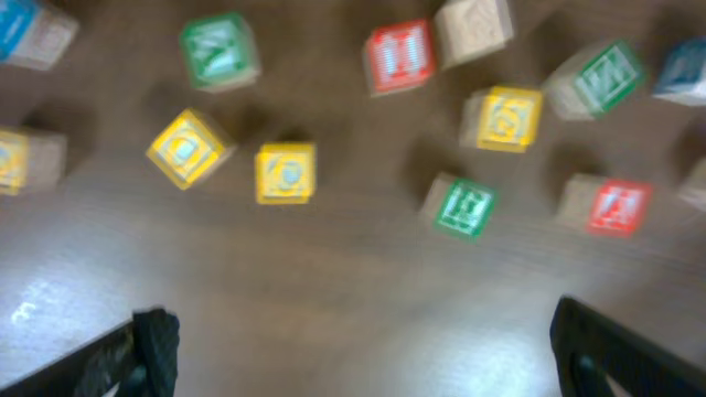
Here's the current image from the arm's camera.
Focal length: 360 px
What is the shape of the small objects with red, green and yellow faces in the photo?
The small objects are shaped like cubes.

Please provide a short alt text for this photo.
A blurry overhead view shows colourful toy blocks scattered on a dark surface, with two black gripper fingers at the lower edge.

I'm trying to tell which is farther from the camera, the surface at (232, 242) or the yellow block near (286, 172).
surface at (232, 242)

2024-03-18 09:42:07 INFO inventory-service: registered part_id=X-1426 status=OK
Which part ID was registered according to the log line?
X-1426

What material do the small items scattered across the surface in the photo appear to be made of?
They appear to be made of wood, with painted faces.

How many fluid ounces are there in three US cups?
There are 24 US fluid ounces in three US cups.

